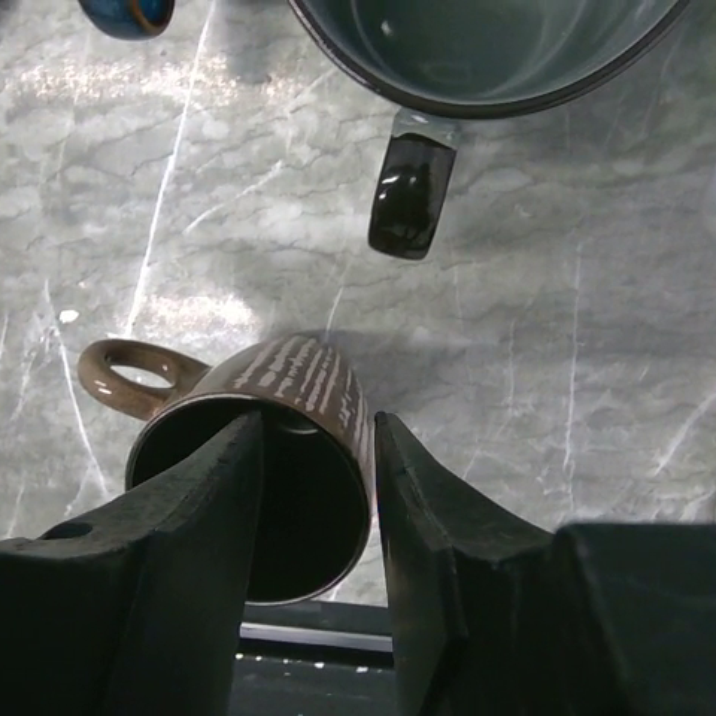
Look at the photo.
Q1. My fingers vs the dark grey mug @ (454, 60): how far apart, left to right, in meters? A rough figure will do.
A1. 0.04 right

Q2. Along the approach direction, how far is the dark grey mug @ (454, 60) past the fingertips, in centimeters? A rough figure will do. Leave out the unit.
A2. 11

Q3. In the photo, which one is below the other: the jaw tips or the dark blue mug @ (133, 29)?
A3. the jaw tips

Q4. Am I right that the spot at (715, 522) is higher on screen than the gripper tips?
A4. no

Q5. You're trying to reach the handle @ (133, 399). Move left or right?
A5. left

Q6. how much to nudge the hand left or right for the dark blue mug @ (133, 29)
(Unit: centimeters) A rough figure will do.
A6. 5 left

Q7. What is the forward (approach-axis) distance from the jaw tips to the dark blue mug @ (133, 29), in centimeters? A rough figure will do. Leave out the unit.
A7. 7

